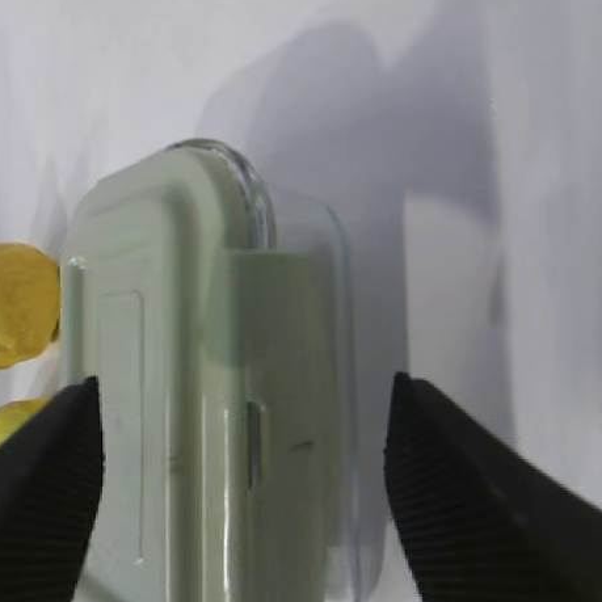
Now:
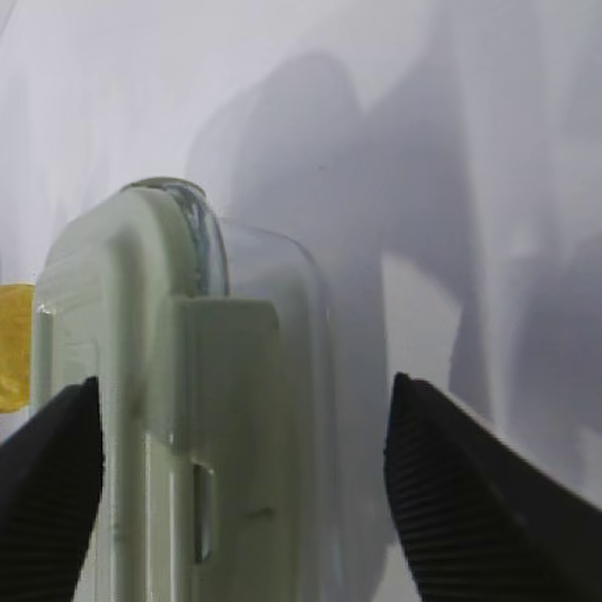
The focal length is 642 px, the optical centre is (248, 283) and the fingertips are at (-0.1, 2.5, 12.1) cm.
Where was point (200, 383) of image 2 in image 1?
[253, 328]
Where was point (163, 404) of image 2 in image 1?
[219, 348]
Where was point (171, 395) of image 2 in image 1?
[227, 339]
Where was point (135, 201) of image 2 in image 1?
[185, 160]
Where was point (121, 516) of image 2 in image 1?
[176, 449]
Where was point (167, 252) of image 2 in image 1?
[221, 208]
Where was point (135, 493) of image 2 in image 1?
[190, 429]
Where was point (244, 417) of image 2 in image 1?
[290, 359]
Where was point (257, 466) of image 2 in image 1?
[300, 403]
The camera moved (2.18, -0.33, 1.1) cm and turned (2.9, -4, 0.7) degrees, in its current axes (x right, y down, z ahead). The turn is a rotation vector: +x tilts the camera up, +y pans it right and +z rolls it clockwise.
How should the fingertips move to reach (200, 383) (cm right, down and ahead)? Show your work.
Match in image 1: (253, 328)
Lens distortion: small
Without the rotation = (253, 328) rotated by (-2.9, 4, -0.7) degrees = (299, 361)
Shift in x = 299 - 200 = 99 px
Pixels from centre = 299 - 248 = 51 px
Depth = (focal length * move right - pixels from centre * move ahead) / shift = (642 * 2.18 - 51 * 1.1) / 99 = (1399.56 - 56.1) / 99 = 1343.46 / 99 = 13.6 cm
Right of the camera = (x - centre x) * depth / focal length = (200 - 248) * 13.6 / 642 = -1.0 cm
Down from the camera = (y - centre y) * depth / focal length = (383 - 283) * 13.6 / 642 = 2.1 cm
Offset = (right, down, depth) - fingertips = (-1.0, 2.1, 13.6) - (-0.1, 2.5, 12.1) = (-0.9, -0.4, 1.5) cm
If I closed now, would that point be between the fingertips? maybe
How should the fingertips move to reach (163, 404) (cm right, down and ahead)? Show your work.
Match in image 1: (219, 348)
Lens distortion: small
Without the rotation = (219, 348) rotated by (-2.9, 4, -0.7) degrees = (265, 381)
Shift in x = 265 - 163 = 102 px
Pixels from centre = 265 - 248 = 17 px
Depth = (focal length * move right - pixels from centre * move ahead) / shift = (642 * 2.18 - 17 * 1.1) / 102 = (1399.56 - 18.7) / 102 = 1380.86 / 102 = 13.5 cm
Right of the camera = (x - centre x) * depth / focal length = (163 - 248) * 13.5 / 642 = -1.8 cm
Down from the camera = (y - centre y) * depth / focal length = (404 - 283) * 13.5 / 642 = 2.5 cm
Offset = (right, down, depth) - fingertips = (-1.8, 2.5, 13.5) - (-0.1, 2.5, 12.1) = (-1.7, 0.0, 1.4) cm
If I closed now, would that point be between the fingertips? maybe
